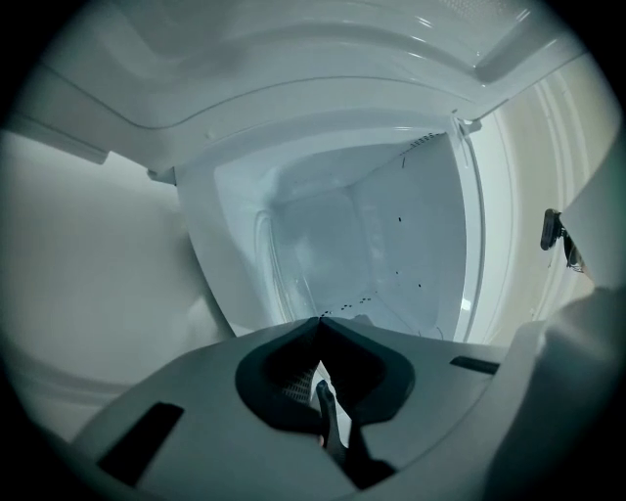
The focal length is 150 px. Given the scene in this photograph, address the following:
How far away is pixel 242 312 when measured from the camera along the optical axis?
9.3cm

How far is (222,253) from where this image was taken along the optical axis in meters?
0.085

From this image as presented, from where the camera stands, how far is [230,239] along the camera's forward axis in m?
0.085

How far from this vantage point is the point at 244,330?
0.094m

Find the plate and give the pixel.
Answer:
(280, 264)

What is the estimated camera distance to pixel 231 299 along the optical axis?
0.294 ft

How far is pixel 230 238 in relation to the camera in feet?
0.279

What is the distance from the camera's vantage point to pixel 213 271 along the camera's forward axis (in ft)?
0.276

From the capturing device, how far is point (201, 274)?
9.6cm
